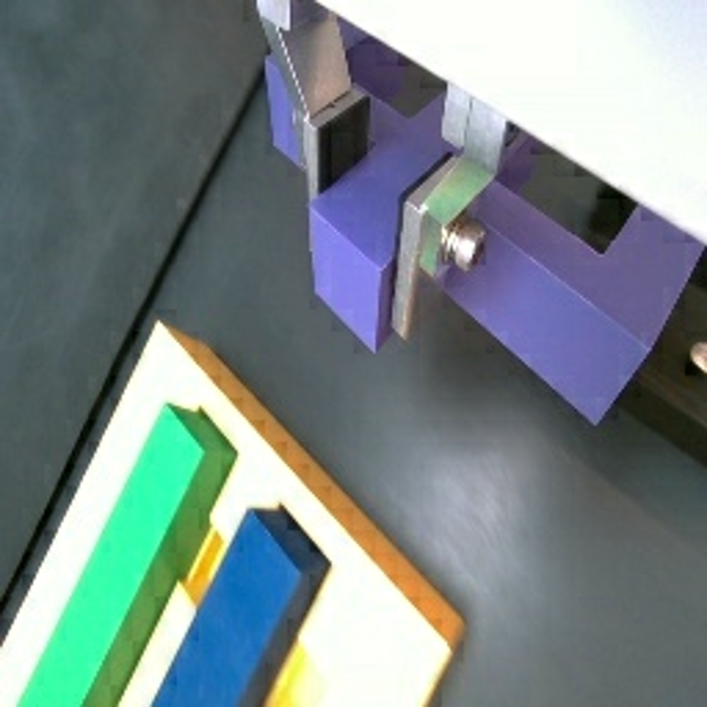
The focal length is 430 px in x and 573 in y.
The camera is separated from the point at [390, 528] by 0.261 m.
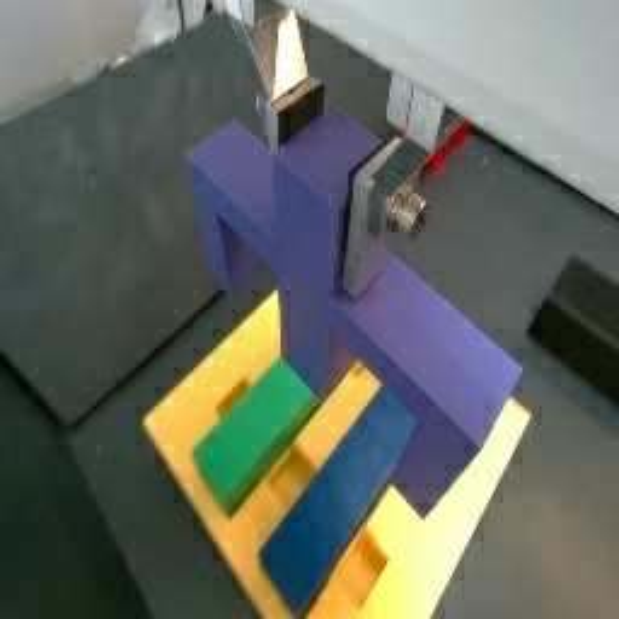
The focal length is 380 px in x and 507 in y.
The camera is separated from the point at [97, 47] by 0.755 m.
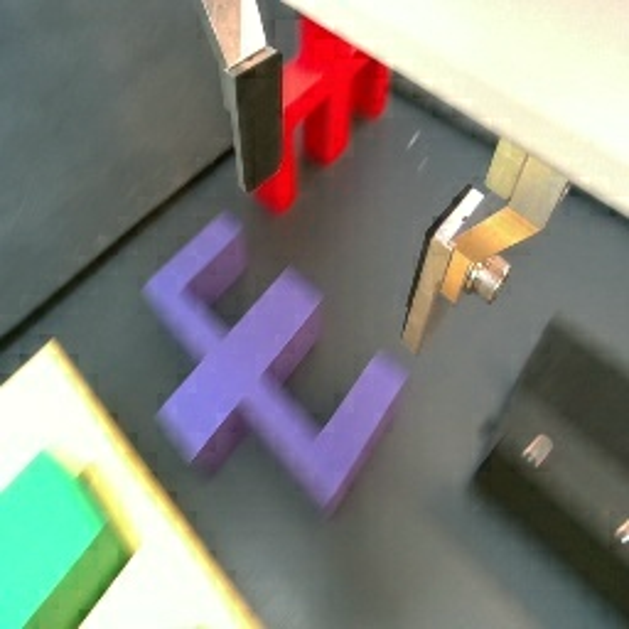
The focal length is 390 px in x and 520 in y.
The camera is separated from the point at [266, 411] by 0.208 m.
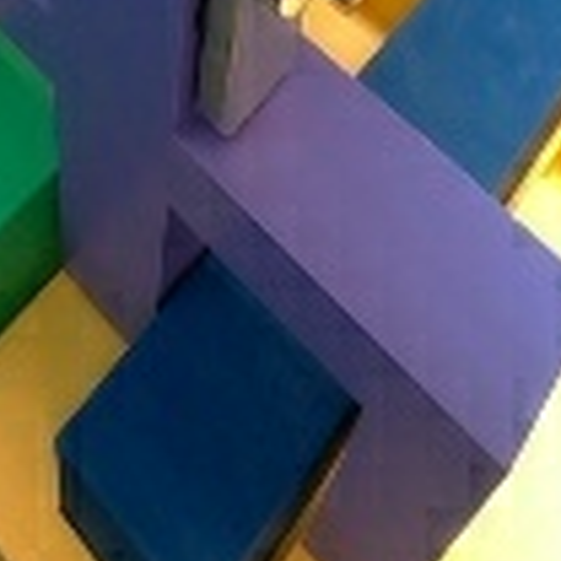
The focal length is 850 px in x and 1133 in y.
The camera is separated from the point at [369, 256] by 0.139 m.
